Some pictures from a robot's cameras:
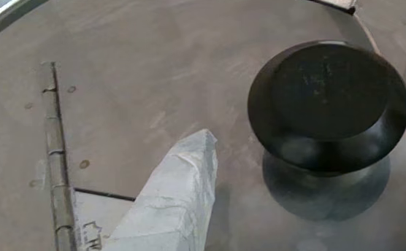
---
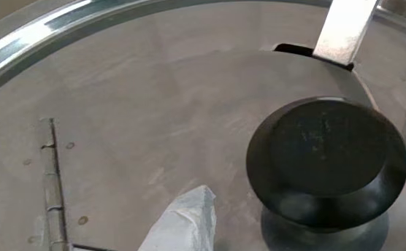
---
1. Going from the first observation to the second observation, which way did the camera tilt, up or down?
up
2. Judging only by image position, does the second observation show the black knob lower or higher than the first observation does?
lower
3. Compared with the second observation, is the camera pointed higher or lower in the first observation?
lower
